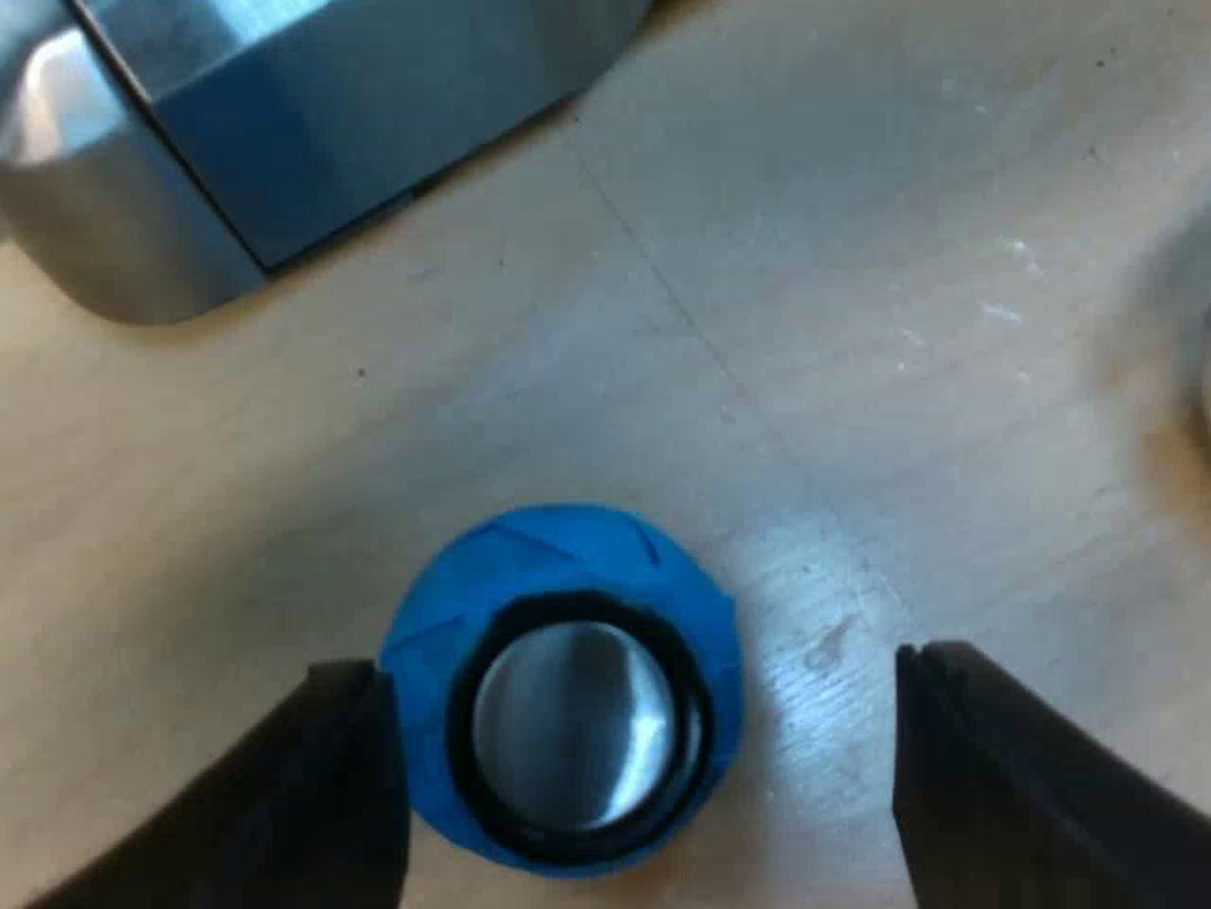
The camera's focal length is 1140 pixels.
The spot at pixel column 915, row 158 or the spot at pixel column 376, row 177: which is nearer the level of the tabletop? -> the spot at pixel column 915, row 158
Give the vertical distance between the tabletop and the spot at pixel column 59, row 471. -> 0.0 cm
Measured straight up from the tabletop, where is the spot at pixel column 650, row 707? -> 6.9 cm
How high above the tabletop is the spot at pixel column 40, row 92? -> 5.3 cm
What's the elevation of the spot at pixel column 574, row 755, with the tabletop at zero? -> 6.9 cm
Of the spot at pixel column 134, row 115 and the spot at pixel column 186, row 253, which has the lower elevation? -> the spot at pixel column 186, row 253
